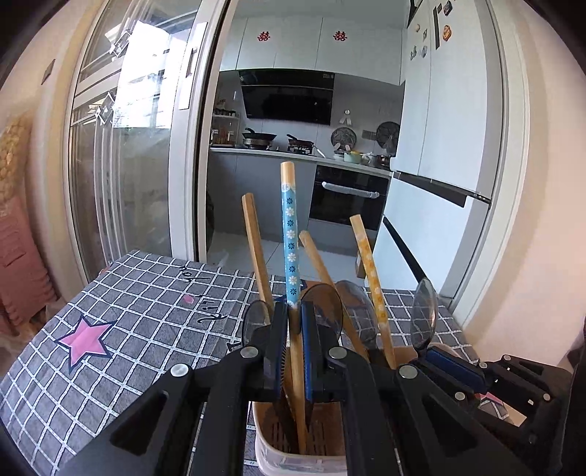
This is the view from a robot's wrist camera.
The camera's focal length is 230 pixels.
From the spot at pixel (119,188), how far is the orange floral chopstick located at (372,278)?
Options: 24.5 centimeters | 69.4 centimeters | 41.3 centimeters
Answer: 69.4 centimeters
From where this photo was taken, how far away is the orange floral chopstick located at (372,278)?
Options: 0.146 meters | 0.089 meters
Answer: 0.146 meters
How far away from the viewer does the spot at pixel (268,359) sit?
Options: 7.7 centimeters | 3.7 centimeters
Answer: 7.7 centimeters
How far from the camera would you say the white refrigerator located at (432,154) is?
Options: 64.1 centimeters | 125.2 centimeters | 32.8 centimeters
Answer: 64.1 centimeters
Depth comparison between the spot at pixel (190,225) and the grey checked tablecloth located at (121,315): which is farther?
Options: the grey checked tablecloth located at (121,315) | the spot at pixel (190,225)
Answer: the spot at pixel (190,225)
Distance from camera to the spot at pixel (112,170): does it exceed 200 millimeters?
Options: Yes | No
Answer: Yes
